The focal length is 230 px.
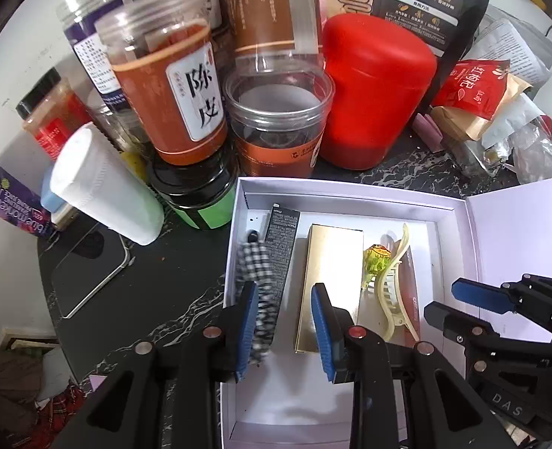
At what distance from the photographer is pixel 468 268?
0.158 metres

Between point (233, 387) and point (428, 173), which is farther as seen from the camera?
point (428, 173)

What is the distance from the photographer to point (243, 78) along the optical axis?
125 mm

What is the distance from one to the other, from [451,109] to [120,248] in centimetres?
42.1

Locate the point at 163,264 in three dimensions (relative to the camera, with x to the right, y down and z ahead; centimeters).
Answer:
(-11.3, 3.9, 20.8)

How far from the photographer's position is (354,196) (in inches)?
7.37

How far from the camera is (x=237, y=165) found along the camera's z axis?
180 millimetres

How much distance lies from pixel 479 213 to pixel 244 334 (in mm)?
226

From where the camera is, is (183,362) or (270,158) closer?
(183,362)

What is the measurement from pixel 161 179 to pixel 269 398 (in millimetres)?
205

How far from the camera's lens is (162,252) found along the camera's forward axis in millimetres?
212

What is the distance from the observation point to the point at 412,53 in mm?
109

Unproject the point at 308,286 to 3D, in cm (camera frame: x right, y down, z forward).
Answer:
(2.4, 4.5, 16.1)

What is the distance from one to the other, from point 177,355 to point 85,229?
9.95 inches

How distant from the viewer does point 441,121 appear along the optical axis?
0.726ft

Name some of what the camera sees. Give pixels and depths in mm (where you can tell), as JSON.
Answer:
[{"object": "white box", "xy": [242, 200]}, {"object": "checkered scrunchie", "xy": [259, 275], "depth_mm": 162}]

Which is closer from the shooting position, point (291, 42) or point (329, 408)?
point (291, 42)

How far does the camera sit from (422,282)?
0.647ft
